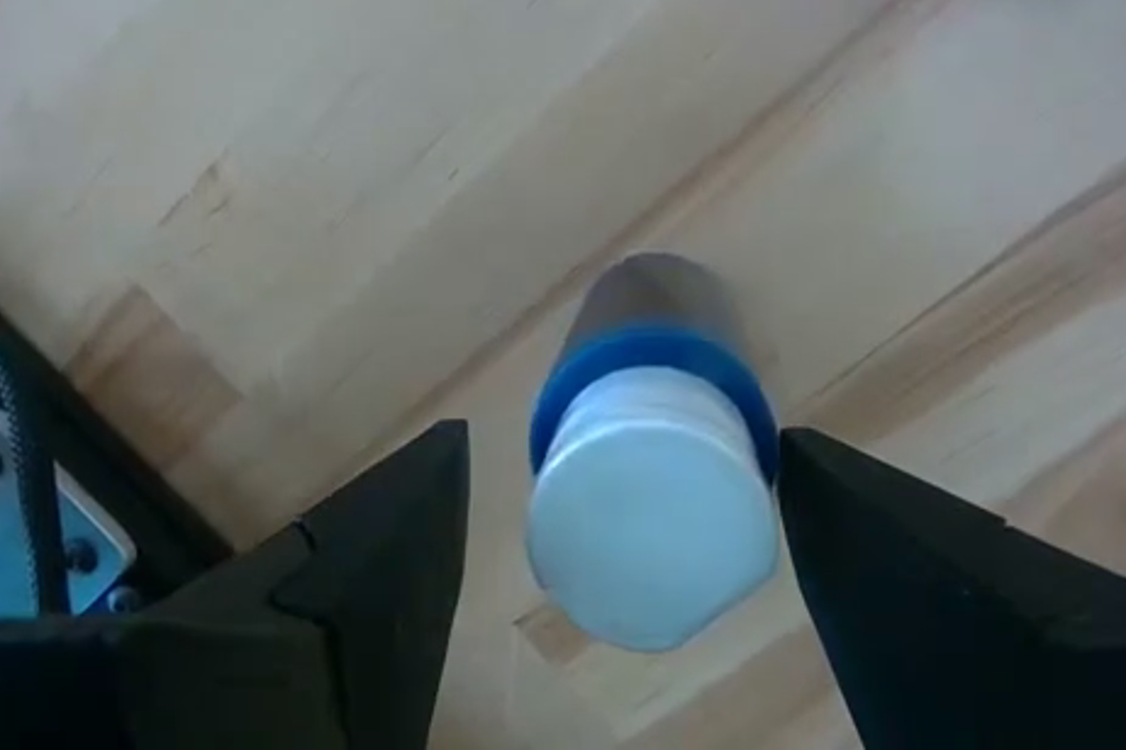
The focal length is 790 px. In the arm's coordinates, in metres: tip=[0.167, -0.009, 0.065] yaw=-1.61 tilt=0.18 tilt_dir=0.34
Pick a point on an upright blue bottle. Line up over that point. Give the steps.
Upright blue bottle: at (649, 446)
Where the gripper would land: (625, 456)
Offset right in the picture ≈ 0.002 m
Offset up in the picture ≈ 0.011 m
Picture right, in the arm's axes = (cos(yaw), sin(yaw)) = (cos(-1.61), sin(-1.61)) = (-0.039, -0.999)
Picture up, in the arm's axes = (-sin(yaw), cos(yaw)) = (0.999, -0.039)
Move = offset right × picture right + offset up × picture up = 0.002 × (-0.039, -0.999) + 0.011 × (0.999, -0.039) = (0.011, -0.002) m
New position = tip + move = (0.167, -0.009) + (0.011, -0.002) = (0.178, -0.011) m
Distance to move = √(0.011² + (-0.002)²) = 0.011 m
Lined up before moving (within 0.02 m)? 0.011 < 0.02, so yes
